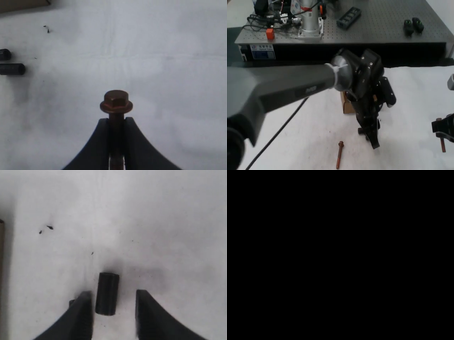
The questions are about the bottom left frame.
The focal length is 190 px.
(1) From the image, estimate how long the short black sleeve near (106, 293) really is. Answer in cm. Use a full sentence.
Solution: In real life, the short black sleeve near (106, 293) is about 3.4 cm long.
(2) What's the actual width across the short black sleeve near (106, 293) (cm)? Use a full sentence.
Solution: The width across the short black sleeve near (106, 293) works out to 1.8 cm.
